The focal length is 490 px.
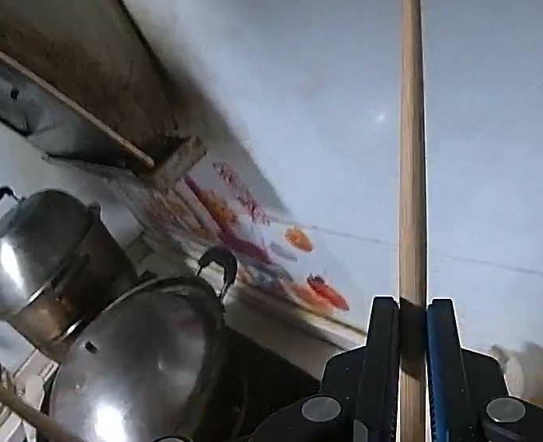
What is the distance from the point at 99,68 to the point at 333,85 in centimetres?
24.6

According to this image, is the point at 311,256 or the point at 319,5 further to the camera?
the point at 311,256

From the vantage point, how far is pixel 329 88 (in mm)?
296

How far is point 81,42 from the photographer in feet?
1.338

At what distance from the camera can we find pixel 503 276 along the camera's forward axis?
0.311 m

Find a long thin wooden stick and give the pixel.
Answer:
[410, 138]

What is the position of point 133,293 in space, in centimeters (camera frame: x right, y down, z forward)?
(-21.7, 11.1, 73.5)

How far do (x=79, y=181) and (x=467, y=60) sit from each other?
120.6cm

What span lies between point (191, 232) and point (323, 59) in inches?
25.49

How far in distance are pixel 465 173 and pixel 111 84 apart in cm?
32.6

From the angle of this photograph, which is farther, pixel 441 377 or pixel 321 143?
pixel 321 143

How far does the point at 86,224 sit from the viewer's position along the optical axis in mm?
944

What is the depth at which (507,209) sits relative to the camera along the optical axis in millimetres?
259

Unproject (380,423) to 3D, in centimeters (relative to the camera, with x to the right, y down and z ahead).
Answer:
(1.7, 3.5, 7.7)

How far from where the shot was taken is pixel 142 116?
445 millimetres

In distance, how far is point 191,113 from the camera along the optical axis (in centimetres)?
48.1

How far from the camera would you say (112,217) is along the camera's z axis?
1.308 meters

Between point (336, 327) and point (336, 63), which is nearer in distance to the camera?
point (336, 63)
